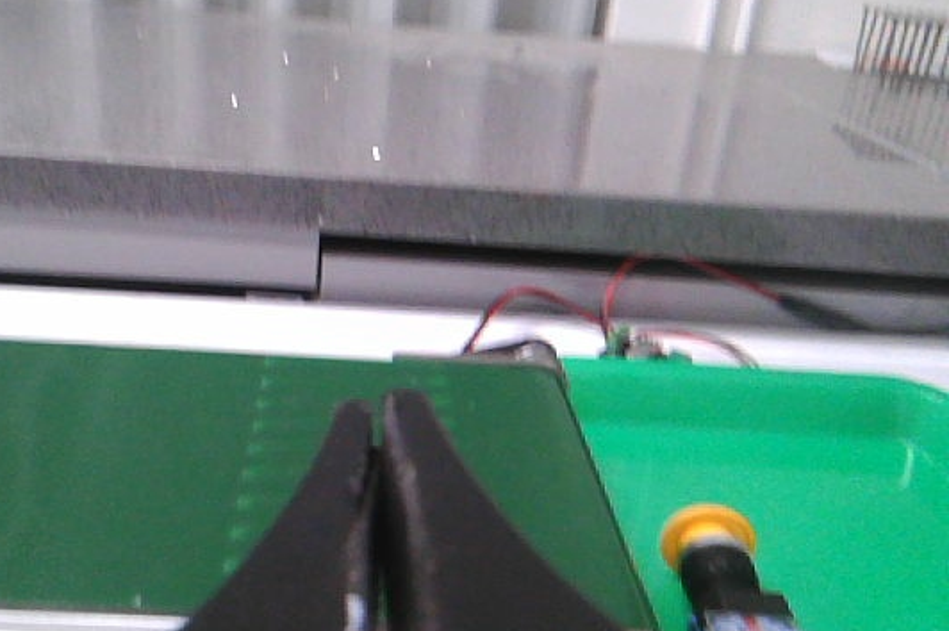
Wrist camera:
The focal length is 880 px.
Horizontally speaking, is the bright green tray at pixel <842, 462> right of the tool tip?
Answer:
yes
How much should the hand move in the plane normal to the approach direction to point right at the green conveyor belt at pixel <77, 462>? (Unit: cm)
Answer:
left: 10.9 cm, then down: 11.8 cm
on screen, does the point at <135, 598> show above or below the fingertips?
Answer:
below
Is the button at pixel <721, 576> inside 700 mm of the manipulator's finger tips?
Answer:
yes
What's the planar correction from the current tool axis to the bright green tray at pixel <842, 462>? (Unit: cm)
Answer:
right: 23.8 cm, then down: 20.5 cm
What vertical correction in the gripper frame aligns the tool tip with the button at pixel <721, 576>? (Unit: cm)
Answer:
down: 17.6 cm
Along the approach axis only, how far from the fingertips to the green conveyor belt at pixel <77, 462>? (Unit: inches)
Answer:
approx. 6.5 in
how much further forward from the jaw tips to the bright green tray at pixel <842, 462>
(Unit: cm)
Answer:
approx. 29.1 cm
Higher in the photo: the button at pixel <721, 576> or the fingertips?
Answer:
the fingertips
